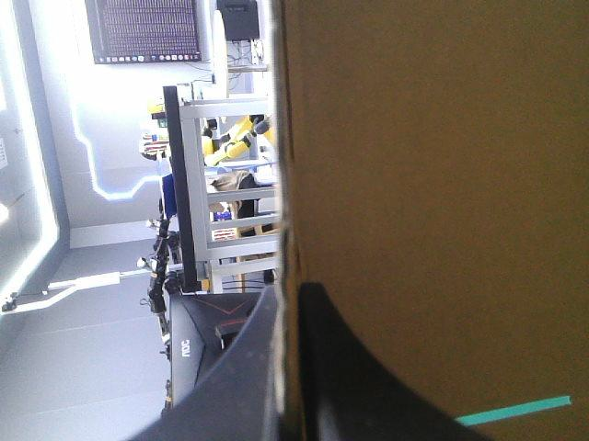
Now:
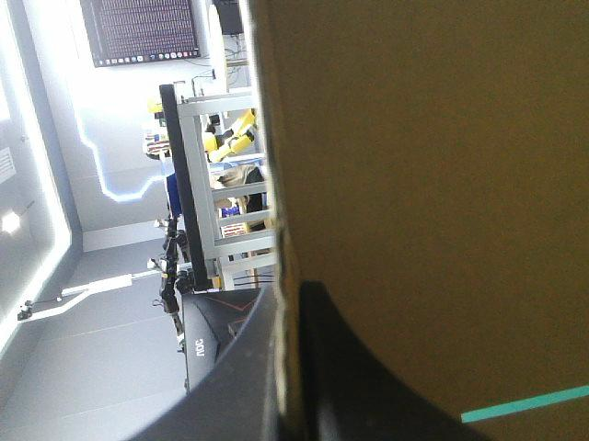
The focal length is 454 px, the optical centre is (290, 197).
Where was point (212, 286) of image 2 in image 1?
[200, 288]
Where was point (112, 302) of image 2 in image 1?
[96, 300]
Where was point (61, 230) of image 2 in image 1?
[48, 224]
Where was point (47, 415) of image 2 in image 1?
[23, 411]
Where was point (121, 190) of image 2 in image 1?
[113, 189]
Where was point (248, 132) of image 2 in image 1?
[244, 138]
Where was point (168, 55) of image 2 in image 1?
[169, 57]
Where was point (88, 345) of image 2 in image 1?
[69, 342]
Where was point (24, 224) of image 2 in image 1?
[12, 216]
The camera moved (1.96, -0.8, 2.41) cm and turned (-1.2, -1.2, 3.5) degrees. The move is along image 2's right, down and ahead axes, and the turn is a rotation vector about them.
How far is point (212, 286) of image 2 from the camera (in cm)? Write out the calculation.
Match in image 1: (200, 288)
Lens distortion: small
Corrected for the turn = (200, 288) rotated by (1.2, 1.2, -3.5) degrees = (216, 283)
Parallax in x = 216 − 212 = 4 px, too small to triangulate
Estimated depth ≈ 213.7 cm
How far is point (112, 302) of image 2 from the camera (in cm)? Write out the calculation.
Match in image 1: (96, 300)
Lens distortion: small
Corrected for the turn = (96, 300) rotated by (1.2, 1.2, -3.5) degrees = (114, 300)
Parallax in x = 114 − 112 = 2 px, too small to triangulate
Estimated depth ≈ 474.0 cm
